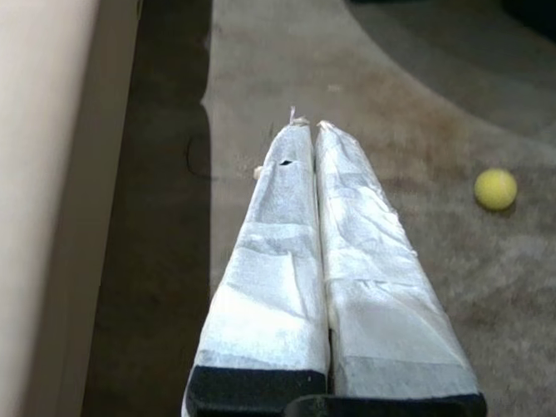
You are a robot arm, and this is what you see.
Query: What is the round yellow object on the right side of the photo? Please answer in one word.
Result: Ball
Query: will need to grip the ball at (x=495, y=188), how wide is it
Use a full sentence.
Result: Edge to edge, the ball at (x=495, y=188) spans 6.7 centimeters.
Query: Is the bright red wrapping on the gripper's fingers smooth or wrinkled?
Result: Wrinkled, but it is white, not red.
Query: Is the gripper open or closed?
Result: The gripper is closed.
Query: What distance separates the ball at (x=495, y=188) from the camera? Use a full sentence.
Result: In camera coordinates, the ball at (x=495, y=188) has a depth of 86.8 centimeters.
